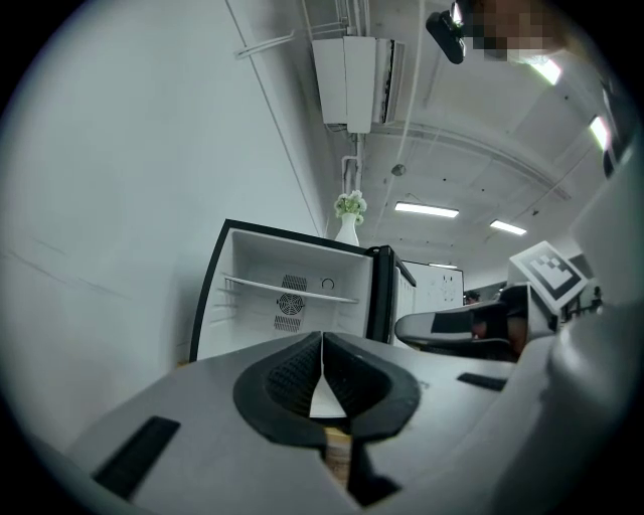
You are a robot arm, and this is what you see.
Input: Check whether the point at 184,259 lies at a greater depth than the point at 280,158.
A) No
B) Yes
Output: A
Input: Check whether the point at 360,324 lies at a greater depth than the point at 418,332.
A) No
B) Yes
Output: B
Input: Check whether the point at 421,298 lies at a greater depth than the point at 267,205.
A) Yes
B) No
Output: A
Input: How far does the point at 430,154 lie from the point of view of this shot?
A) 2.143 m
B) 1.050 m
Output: A
